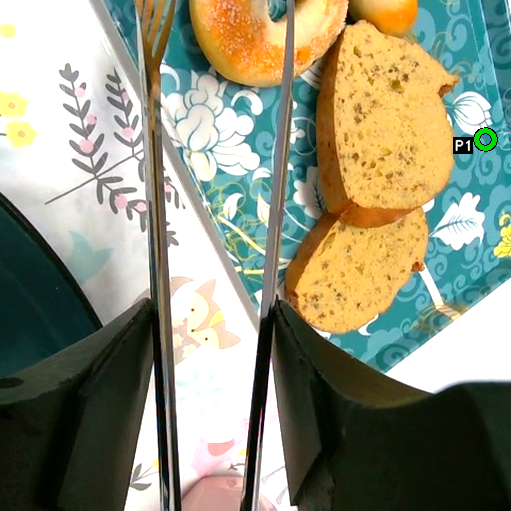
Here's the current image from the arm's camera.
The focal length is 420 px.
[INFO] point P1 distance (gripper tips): 11.7 inches.
